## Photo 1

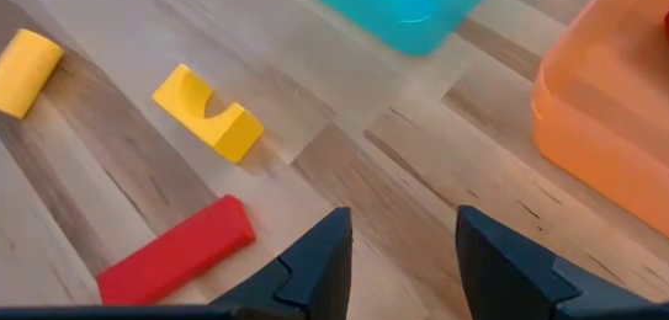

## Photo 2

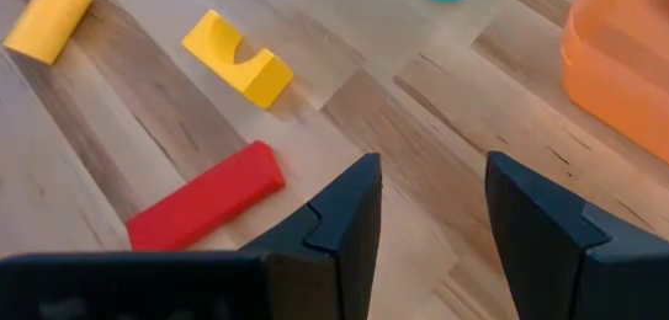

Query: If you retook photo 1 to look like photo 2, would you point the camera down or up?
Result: down
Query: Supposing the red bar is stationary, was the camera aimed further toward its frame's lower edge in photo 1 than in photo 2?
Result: no
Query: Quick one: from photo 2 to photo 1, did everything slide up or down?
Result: down
